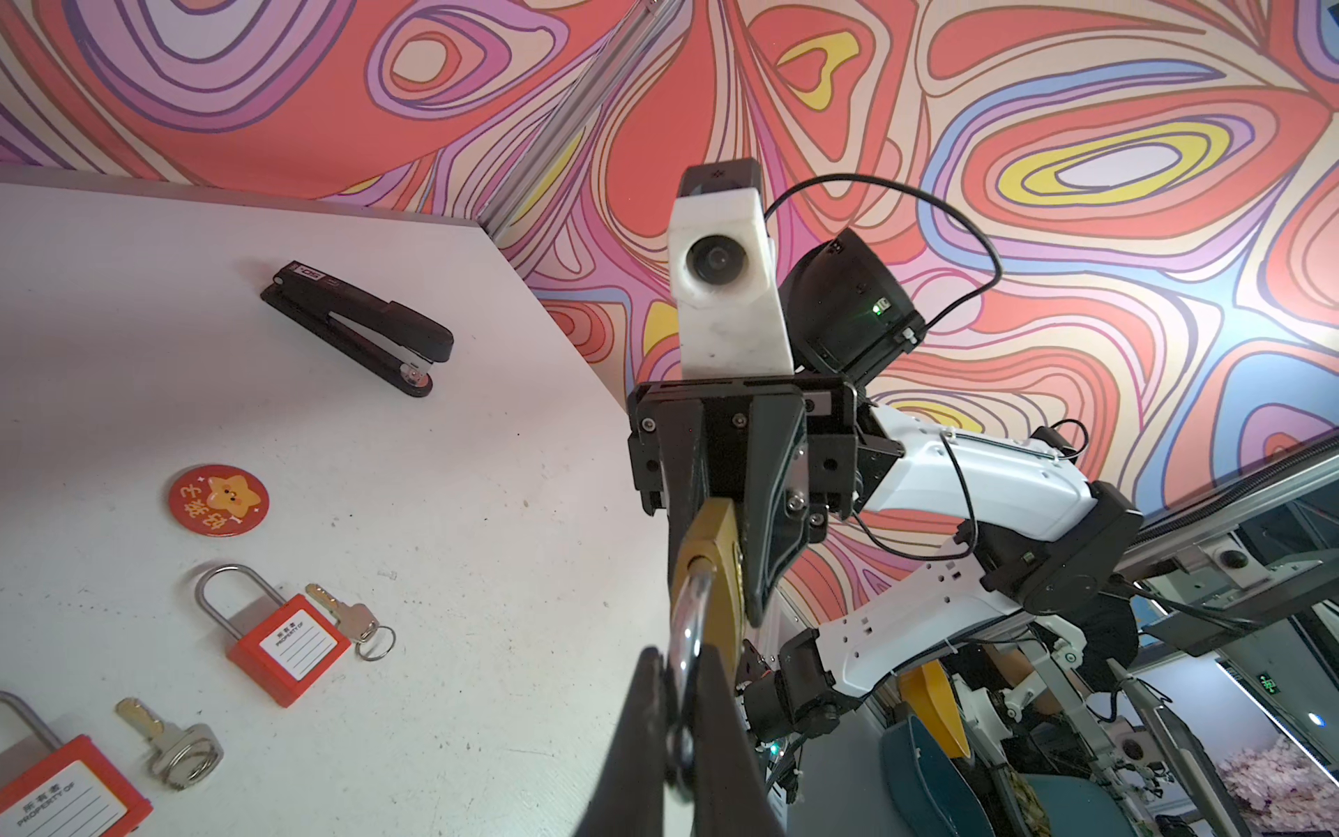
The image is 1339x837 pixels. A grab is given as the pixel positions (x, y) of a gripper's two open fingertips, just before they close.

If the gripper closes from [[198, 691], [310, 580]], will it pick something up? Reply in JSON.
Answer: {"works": true}

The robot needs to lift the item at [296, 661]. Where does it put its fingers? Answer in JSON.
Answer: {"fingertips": [[207, 672], [308, 593]]}

